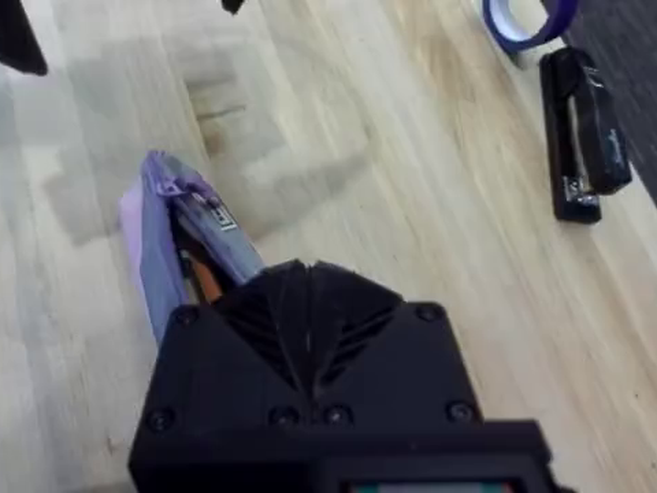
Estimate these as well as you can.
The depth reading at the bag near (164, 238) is 288 mm.
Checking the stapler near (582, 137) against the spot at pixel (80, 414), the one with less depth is the spot at pixel (80, 414).
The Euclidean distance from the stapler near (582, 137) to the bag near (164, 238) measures 384 mm.
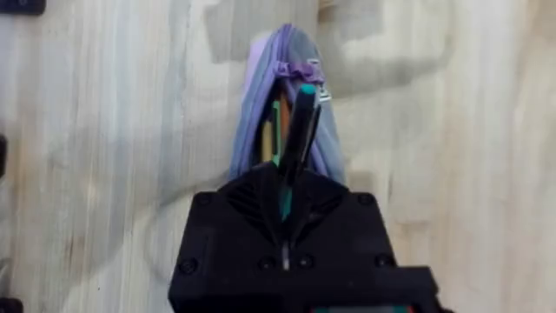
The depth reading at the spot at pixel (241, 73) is 342 mm.
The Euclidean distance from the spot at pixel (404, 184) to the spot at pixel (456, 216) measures 68 mm.
